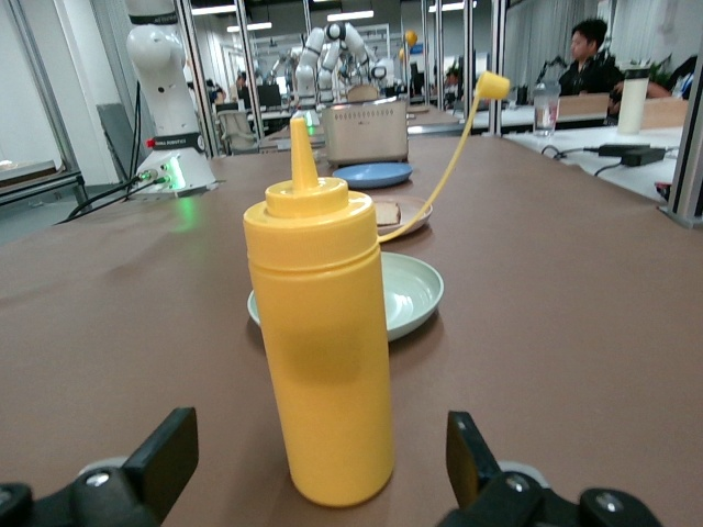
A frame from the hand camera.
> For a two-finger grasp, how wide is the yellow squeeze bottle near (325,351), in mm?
58
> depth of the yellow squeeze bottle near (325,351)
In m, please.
0.192
